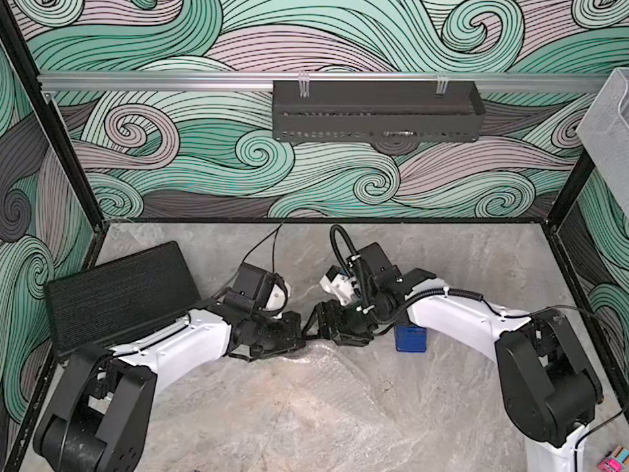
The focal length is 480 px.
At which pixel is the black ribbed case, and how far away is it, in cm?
(87, 310), 99.6 cm
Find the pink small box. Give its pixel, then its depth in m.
(612, 465), 0.821 m
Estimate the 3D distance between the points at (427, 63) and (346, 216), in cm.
44.9
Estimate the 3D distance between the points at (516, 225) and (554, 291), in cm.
21.6
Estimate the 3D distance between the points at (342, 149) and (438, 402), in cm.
58.9
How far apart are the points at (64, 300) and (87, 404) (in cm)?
55.8
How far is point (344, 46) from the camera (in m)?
0.932
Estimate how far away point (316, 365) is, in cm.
85.7
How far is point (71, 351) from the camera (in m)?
0.930
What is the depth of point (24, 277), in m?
0.972
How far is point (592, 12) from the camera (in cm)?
88.2
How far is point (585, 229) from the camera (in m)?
1.153
